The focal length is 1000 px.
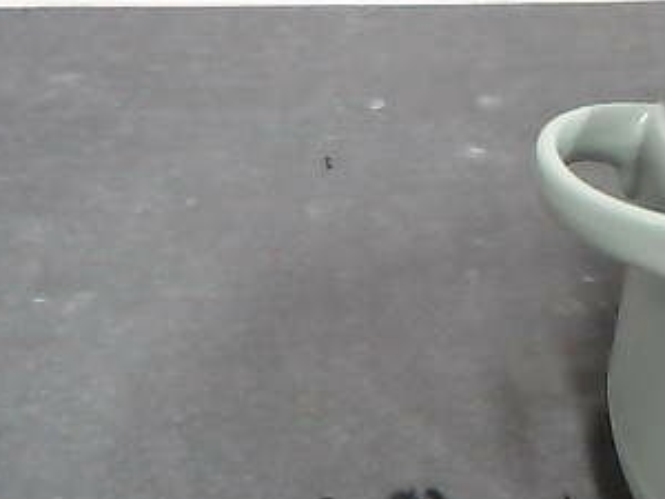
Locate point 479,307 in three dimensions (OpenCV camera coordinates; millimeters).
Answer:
(58, 23, 392)

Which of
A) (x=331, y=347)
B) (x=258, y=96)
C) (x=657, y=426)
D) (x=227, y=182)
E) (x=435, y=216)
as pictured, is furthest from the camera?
(x=258, y=96)

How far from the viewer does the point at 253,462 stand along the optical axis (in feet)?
1.04

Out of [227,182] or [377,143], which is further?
[377,143]

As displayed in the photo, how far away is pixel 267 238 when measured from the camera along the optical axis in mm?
447

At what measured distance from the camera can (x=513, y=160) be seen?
511 mm

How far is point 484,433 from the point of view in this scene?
0.33m

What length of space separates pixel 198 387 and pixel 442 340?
0.09 meters

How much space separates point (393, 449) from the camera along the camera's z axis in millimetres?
321

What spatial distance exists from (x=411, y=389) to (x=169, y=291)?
117mm

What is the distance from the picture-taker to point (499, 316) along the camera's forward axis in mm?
385

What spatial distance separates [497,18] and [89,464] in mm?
495

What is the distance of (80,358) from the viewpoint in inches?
14.69

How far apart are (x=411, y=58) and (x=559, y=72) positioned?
95 millimetres

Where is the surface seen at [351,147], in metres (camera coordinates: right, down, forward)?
(0.010, -0.053, 0.532)

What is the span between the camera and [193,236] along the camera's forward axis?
1.481ft

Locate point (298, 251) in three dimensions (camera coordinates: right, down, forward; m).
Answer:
(-0.015, 0.001, 0.436)

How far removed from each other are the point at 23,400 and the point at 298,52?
374 mm

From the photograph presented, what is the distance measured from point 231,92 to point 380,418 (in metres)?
0.32

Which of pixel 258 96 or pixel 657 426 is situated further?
pixel 258 96

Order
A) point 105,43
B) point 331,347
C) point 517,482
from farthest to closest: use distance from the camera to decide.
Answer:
point 105,43
point 331,347
point 517,482

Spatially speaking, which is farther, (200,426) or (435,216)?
(435,216)

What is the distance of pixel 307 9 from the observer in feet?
2.45
